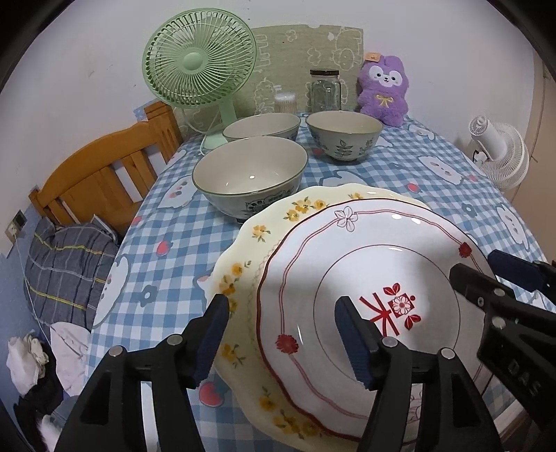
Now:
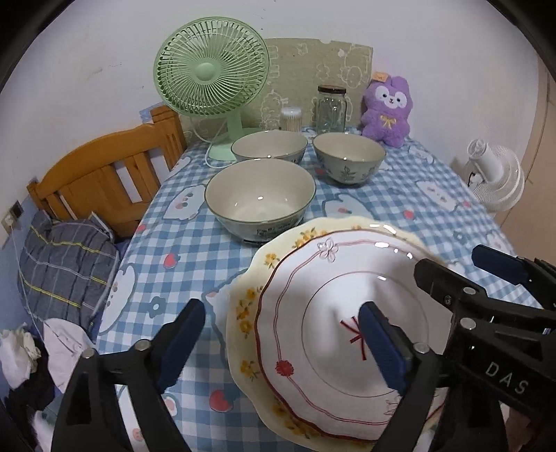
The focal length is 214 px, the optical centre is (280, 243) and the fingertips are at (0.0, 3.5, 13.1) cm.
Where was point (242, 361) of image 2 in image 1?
[224, 346]
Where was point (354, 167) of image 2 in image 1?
[351, 140]
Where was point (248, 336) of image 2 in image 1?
[233, 315]
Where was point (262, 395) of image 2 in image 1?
[249, 385]
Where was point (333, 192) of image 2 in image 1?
[331, 169]
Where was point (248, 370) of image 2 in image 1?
[232, 355]
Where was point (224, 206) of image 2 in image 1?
[213, 185]
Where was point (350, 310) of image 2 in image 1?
[367, 286]
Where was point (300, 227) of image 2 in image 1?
[291, 197]
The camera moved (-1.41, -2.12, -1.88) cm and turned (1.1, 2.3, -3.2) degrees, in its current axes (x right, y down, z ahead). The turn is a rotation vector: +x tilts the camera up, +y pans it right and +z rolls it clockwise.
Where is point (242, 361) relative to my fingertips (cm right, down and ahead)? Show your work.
Same point in image 1: (224, 346)
Lens distortion: significant, but it mostly cancels in the depth
With the camera's turn undone = (224, 346) rotated by (-1.1, -2.3, 3.2) degrees = (208, 349)
Disparity in x = 208 - 242 = -34 px
Pixels from centre = 208 - 280 = -72 px
Depth = (focal length · move right - pixels from centre · move ahead) / disparity = (214 · (-1.41) - (-72) · (-1.88)) / (-34) = (-301.74 - 135.36) / (-34) = -437.1 / (-34) = 12.9 cm
Right of the camera ≈ -2.6 cm
Down from the camera ≈ 8.1 cm
From the fingertips = (right, down, depth) - fingertips = (-2.6, 8.1, 12.9) - (0.0, 3.5, 13.1) = (-2.6, 4.6, -0.2) cm
Between the fingers? no
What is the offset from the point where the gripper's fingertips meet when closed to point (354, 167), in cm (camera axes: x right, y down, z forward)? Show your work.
Same point in image 1: (351, 140)
Lens distortion: too large to triangulate
Depth by eye ≈ 28.8 cm
Right of the camera ≈ 11.0 cm
Down from the camera ≈ -11.1 cm
From the fingertips = (right, down, depth) - fingertips = (11.0, -11.1, 28.8) - (0.0, 3.5, 13.1) = (11.0, -14.6, 15.7) cm
Between the fingers? no
